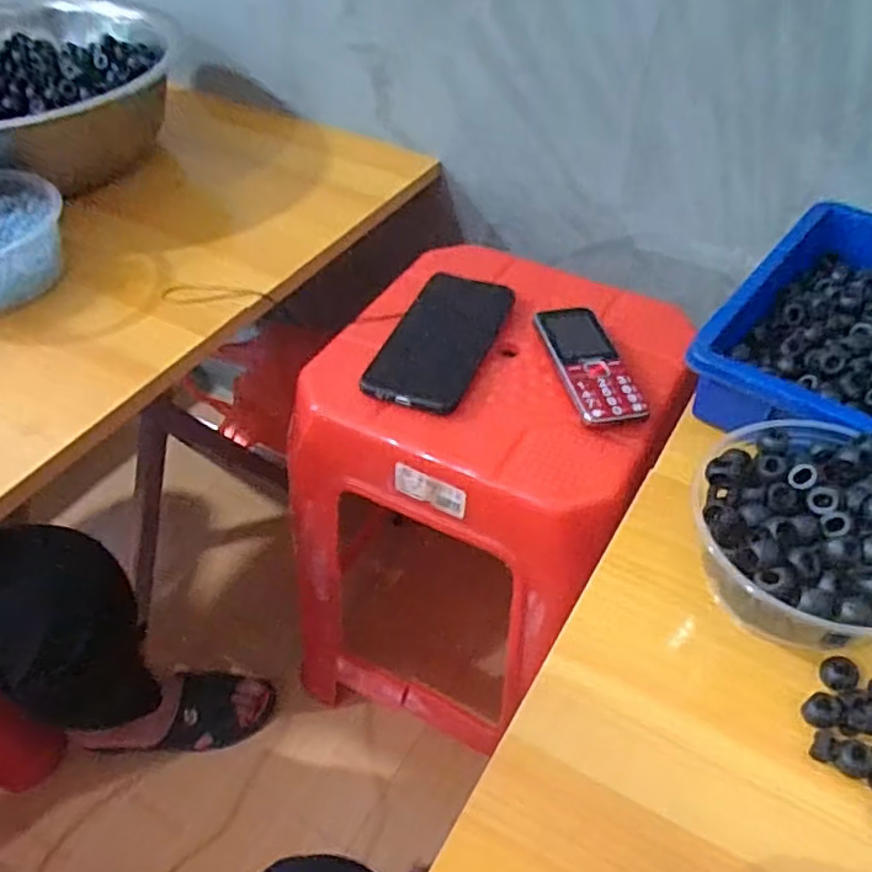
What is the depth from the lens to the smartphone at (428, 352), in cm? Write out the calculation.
Opposite edges: (474, 279), (402, 406)
Real size parallel to the image plane ~ 11.9 cm
Size in the image = sqrt((474 - 402)**2 + (406 - 279)**2) = 146 px
Focal length ~ 700 px
Distance = focal length * real size / size in the image = 700 * 11.9 / 146 = 57.1 cm
